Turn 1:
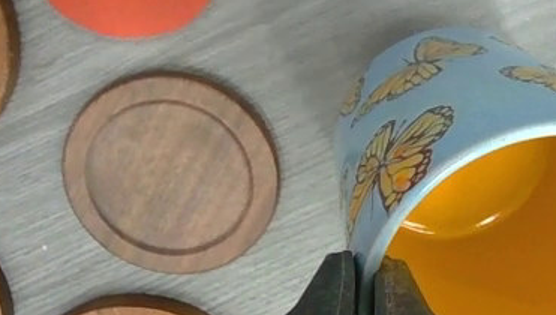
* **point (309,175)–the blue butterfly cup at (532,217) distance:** 0.10 m.
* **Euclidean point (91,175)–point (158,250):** 0.04 m.
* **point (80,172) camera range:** 0.28 m.
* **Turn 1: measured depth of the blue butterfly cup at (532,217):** 0.22 m.
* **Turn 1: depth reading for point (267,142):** 0.27 m.
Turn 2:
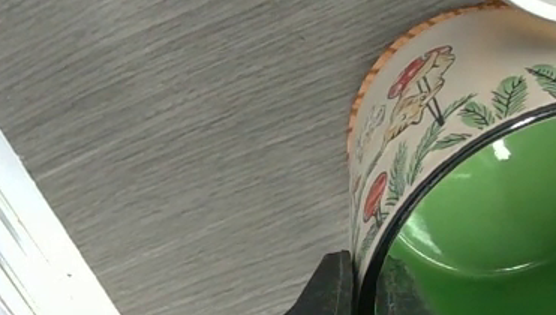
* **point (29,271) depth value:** 0.32 m.
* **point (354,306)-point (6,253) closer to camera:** Point (354,306).
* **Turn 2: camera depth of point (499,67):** 0.14 m.
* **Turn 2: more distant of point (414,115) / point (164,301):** Point (164,301).
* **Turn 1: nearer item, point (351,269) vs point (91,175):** Point (351,269).
